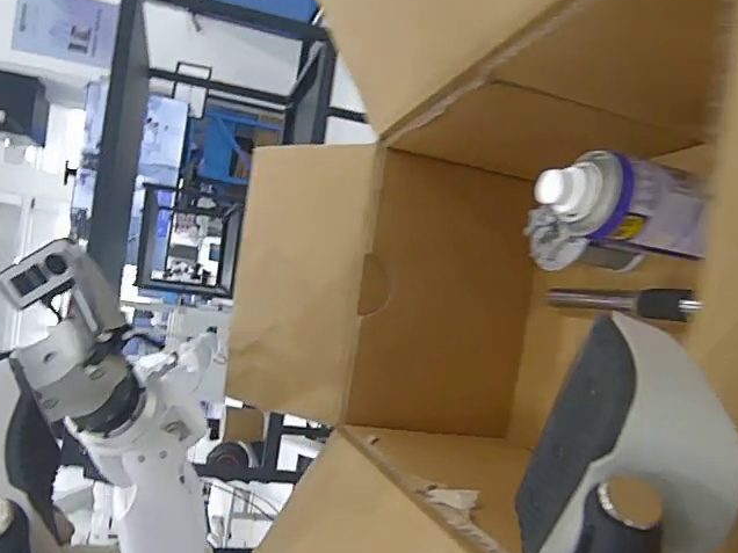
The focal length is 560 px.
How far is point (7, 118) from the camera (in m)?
3.473
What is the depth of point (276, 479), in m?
0.976
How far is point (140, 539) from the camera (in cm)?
51.1
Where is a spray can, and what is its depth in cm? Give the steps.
Position in the image: (605, 197)
Opposite edges: (615, 244), (630, 158)
Apparent span = √((630 - 615)² + (244 - 158)²) = 87 px
Real span ≈ 4.6 cm
Depth = focal length · real span / apparent span = 560 · 4.6 / 87 = 29.6 cm
